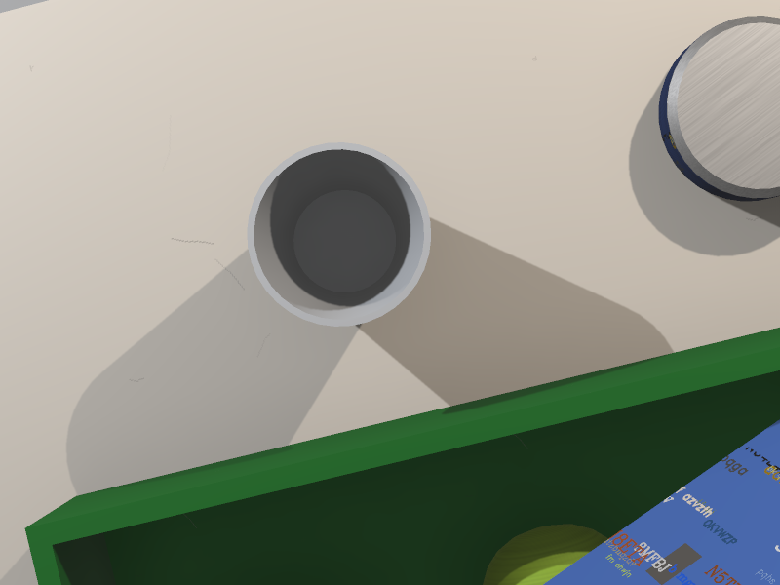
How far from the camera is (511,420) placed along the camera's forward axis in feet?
2.428

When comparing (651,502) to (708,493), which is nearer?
(708,493)

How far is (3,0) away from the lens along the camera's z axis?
1.478 m

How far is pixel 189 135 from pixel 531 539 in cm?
25.3

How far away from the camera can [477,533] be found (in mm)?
857

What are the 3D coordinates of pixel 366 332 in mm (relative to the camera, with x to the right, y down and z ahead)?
(-12, 20, 860)

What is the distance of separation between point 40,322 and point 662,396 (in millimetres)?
308

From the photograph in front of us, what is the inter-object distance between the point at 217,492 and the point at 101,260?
0.169m

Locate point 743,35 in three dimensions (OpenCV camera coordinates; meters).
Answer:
(0.163, -0.119, 0.825)

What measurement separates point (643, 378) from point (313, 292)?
0.544ft

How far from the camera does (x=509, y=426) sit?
74.0 cm

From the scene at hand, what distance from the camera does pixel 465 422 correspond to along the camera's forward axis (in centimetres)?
74.0

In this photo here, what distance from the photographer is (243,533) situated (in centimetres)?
85.7

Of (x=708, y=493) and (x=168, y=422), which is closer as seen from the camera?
(x=708, y=493)

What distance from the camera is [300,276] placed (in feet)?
2.758

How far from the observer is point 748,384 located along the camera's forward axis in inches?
33.74

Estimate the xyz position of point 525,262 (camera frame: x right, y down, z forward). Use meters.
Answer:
(0.065, -0.014, 0.860)

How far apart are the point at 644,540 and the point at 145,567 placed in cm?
25.6

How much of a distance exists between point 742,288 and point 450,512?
17.7 cm

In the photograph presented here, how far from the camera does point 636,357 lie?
860 millimetres

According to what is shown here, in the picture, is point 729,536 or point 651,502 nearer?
point 729,536
